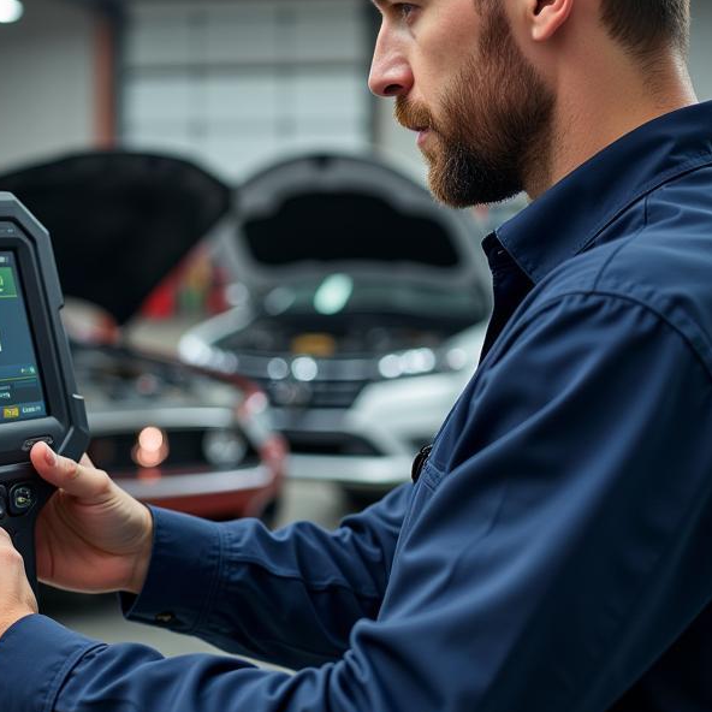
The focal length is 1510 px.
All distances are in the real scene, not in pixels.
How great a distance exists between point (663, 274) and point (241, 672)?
383 mm

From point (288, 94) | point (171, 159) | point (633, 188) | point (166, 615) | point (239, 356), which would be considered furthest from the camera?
point (288, 94)

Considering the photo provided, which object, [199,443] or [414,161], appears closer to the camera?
[199,443]

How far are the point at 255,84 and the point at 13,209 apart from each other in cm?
1979

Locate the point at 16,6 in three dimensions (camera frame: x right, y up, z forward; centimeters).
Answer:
(-356, 367, 1564)

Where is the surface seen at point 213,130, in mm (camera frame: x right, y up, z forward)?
(-1978, 3131, 20852)

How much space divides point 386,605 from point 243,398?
4646 millimetres

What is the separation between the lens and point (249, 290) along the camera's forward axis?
302 inches

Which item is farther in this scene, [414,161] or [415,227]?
[414,161]

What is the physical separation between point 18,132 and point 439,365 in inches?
649

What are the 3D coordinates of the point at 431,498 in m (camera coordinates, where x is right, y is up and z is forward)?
(0.05, -0.10, 1.01)

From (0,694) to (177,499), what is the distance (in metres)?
4.10

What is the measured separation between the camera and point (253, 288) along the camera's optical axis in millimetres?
7667

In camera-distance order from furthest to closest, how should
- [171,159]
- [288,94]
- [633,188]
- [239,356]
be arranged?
[288,94]
[239,356]
[171,159]
[633,188]

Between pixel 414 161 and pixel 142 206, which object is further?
pixel 414 161

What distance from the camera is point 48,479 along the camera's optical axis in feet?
4.07

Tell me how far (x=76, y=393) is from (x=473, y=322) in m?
5.94

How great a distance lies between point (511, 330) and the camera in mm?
1074

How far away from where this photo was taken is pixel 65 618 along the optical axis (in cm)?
495

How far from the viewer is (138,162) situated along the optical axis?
5.17 m

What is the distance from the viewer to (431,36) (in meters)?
1.19

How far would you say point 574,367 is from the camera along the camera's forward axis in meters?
0.97

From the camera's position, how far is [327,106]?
2047cm
